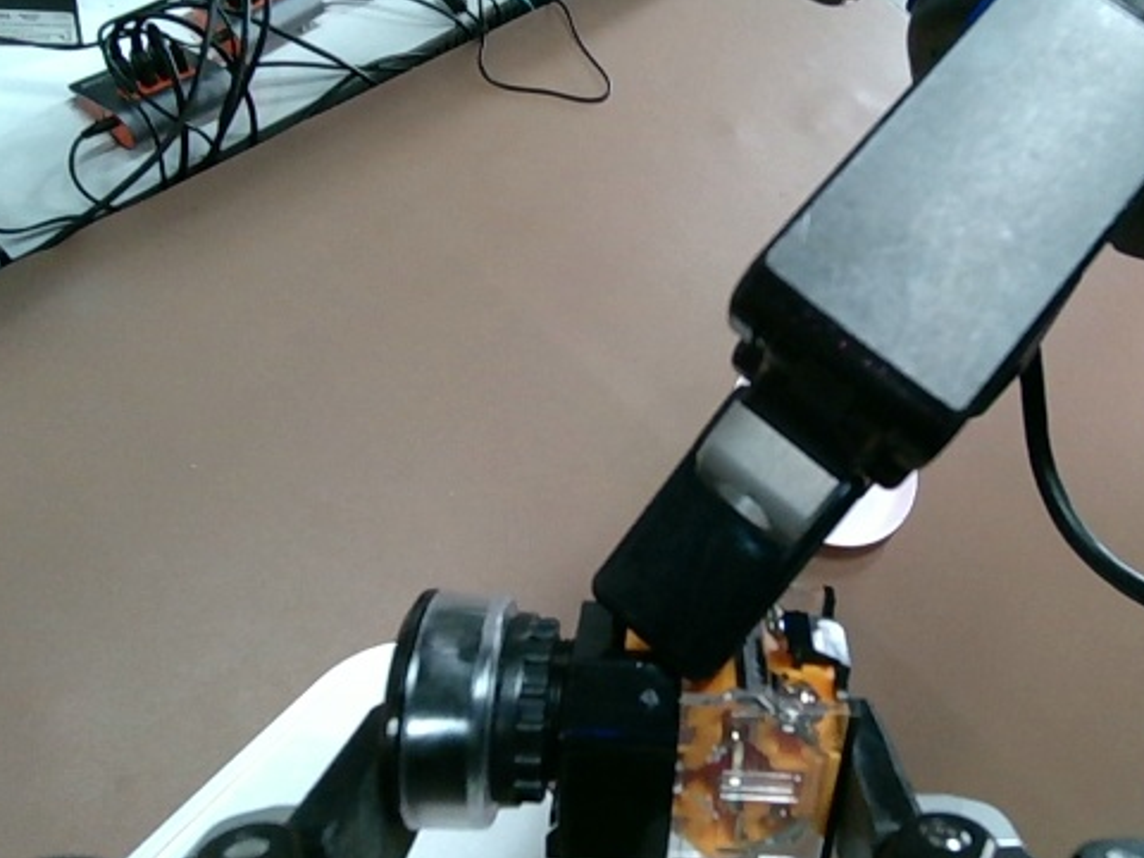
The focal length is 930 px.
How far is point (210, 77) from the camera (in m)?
0.712
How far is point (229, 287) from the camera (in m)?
0.670
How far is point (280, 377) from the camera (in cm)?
65.4
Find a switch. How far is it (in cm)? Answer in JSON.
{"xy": [639, 740], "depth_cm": 12.7}
